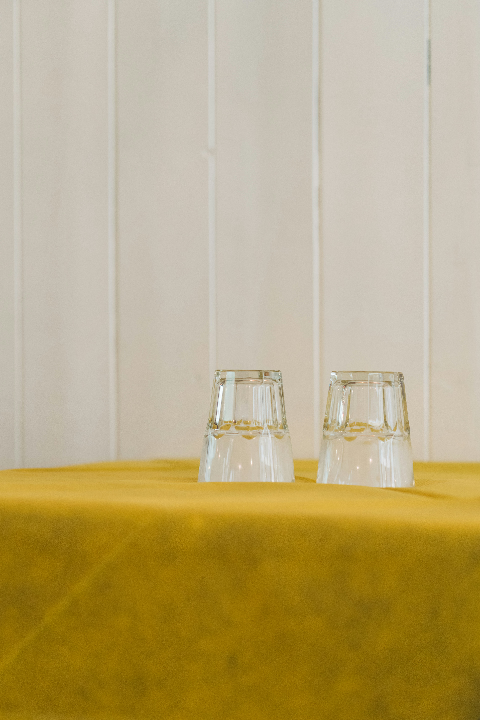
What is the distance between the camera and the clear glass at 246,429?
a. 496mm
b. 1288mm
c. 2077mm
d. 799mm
d. 799mm
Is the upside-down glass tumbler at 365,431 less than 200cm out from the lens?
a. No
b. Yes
b. Yes
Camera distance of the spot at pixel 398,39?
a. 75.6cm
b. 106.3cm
b. 106.3cm
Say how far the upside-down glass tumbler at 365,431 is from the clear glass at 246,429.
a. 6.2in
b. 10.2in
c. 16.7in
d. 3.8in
d. 3.8in
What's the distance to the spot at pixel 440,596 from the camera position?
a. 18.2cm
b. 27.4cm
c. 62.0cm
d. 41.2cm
c. 62.0cm
